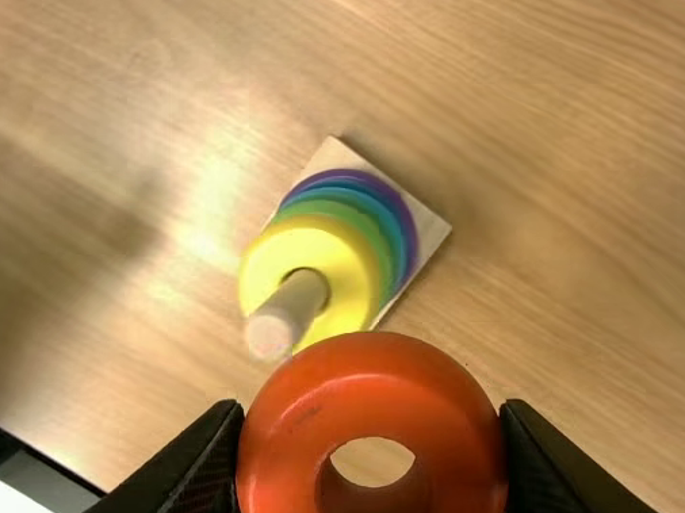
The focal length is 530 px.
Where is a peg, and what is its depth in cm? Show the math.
Position in the image: (289, 316)
Edges: (269, 296), (305, 332)
Apparent size = √((305 - 269)² + (332 - 296)²) = 51 px
Physical size ≈ 1.3 cm
Depth = focal length · physical size / apparent size = 530 · 1.3 / 51 = 13.5 cm
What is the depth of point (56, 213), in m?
0.321
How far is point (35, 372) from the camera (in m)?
0.337
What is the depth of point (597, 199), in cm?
29.7
